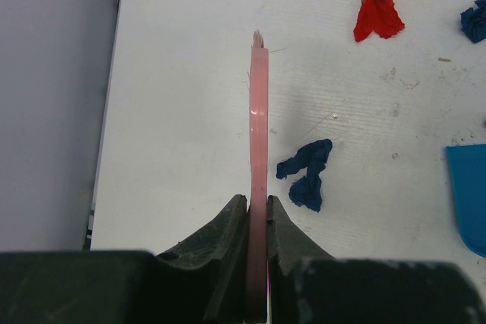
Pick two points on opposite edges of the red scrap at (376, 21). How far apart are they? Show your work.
Actual span ≈ 4.6 cm
Opposite edges: (356, 21), (401, 21)
Apparent span = 401 − 356 = 45 px
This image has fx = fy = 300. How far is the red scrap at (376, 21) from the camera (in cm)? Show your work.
Depth = focal length × actual span ÷ apparent span = 300 × 4.6 ÷ 45 = 30.7 cm
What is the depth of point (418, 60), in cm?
30.8
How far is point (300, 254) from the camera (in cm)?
7.8
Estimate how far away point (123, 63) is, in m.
0.38
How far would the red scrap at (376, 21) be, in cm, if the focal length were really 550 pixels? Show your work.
Depth = focal length × actual span ÷ apparent span = 550 × 4.6 ÷ 45 = 56.2 cm
